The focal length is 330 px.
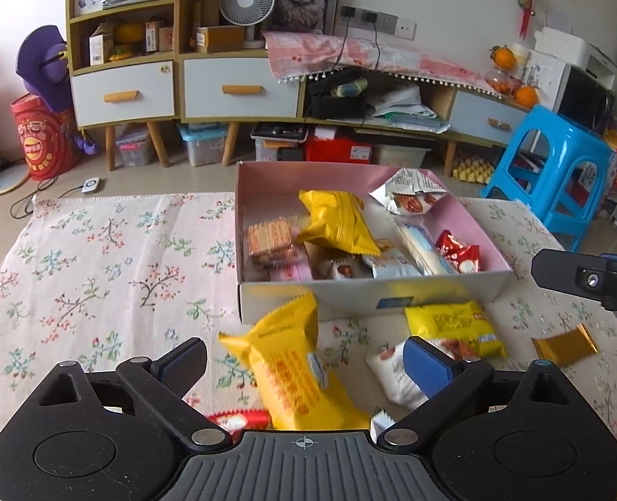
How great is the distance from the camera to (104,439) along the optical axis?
0.05m

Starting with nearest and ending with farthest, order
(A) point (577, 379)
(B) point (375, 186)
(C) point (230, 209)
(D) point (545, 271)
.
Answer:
1. (D) point (545, 271)
2. (A) point (577, 379)
3. (C) point (230, 209)
4. (B) point (375, 186)

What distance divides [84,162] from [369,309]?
4.362 ft

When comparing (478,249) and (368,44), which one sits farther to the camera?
(368,44)

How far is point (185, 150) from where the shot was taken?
1139mm

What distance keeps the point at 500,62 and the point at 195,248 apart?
1.47 m

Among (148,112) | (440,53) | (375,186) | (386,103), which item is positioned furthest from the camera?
(440,53)

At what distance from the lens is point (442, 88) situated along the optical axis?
104.9 cm

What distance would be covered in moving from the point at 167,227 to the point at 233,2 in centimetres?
92.5

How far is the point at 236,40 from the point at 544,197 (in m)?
1.11

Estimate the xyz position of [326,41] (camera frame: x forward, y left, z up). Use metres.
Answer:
(0.915, -0.059, 0.681)

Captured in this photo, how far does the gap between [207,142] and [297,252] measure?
3.153ft

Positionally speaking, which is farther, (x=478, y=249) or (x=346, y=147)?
(x=346, y=147)

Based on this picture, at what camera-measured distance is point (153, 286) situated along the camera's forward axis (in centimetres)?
27.7

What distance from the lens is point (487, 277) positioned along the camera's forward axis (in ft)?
0.89

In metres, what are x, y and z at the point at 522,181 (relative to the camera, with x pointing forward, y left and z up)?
(1.281, -1.000, 0.331)

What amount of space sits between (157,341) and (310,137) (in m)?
0.99

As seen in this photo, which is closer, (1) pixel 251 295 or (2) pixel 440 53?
(1) pixel 251 295

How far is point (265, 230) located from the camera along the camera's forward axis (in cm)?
27.1

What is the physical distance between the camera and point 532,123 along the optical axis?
920mm

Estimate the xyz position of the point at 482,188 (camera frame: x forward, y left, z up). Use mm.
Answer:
(1224, -728, 264)

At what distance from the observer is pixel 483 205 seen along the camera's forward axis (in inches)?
18.23

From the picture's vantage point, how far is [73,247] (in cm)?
30.1
